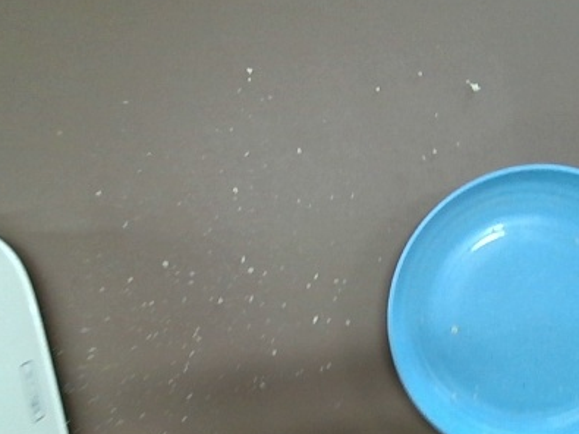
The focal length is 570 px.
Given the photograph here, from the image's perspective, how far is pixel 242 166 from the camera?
15.74 inches

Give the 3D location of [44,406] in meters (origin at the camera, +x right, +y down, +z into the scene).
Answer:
(-0.158, 0.122, 0.365)

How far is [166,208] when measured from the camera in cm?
40.1

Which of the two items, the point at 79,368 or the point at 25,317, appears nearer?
the point at 25,317

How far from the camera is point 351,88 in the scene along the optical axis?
39.8 centimetres

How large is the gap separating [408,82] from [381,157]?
5.4cm

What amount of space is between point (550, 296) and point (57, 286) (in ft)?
1.12

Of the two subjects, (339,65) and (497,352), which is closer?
(497,352)

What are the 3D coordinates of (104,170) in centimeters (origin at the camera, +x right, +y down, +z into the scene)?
(-12.7, -3.1, 40.6)

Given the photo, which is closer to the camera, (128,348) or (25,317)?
(25,317)

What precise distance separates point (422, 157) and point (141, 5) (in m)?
0.22

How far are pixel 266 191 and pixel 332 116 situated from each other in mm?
69

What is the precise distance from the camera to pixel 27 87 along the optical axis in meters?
0.41

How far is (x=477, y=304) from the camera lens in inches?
14.88

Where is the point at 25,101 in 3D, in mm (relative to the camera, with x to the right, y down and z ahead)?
(-181, -78, 412)

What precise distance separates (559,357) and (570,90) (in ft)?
0.60

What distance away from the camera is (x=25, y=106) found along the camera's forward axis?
1.350 feet

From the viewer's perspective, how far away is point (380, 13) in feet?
1.31

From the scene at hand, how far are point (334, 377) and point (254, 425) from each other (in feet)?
0.22

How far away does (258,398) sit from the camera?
15.35 inches

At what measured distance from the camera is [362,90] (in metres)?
0.40
